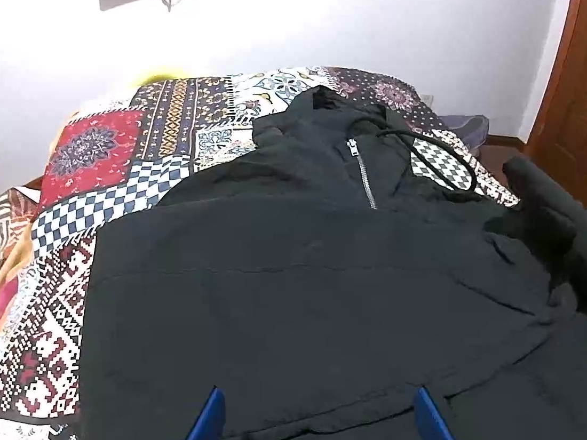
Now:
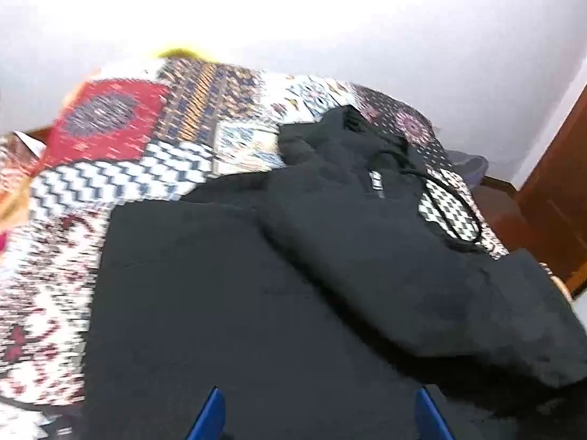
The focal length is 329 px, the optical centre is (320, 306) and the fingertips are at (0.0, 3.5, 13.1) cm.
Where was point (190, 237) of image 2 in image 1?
[169, 236]
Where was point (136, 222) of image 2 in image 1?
[119, 234]
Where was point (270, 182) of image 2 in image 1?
[245, 171]
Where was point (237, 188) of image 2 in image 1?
[212, 182]
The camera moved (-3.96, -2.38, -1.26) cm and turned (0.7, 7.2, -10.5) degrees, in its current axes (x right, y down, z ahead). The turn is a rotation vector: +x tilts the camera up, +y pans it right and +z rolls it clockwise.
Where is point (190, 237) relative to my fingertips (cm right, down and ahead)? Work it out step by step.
In image 1: (169, 236)
Lens distortion: too large to triangulate
Estimated depth ≈ 24.4 cm
Right of the camera ≈ -10.4 cm
Down from the camera ≈ -5.5 cm
Offset = (right, down, depth) - fingertips = (-10.4, -5.5, 24.4) - (0.0, 3.5, 13.1) = (-10.4, -9.0, 11.3) cm
Would closing now pinch that exact spot? no
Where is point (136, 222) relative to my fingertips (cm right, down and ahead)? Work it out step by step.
In image 1: (119, 234)
Lens distortion: too large to triangulate
Estimated depth ≈ 24.1 cm
Right of the camera ≈ -15.7 cm
Down from the camera ≈ -7.2 cm
Offset = (right, down, depth) - fingertips = (-15.7, -7.2, 24.1) - (0.0, 3.5, 13.1) = (-15.7, -10.7, 11.0) cm
Would closing now pinch that exact spot? no
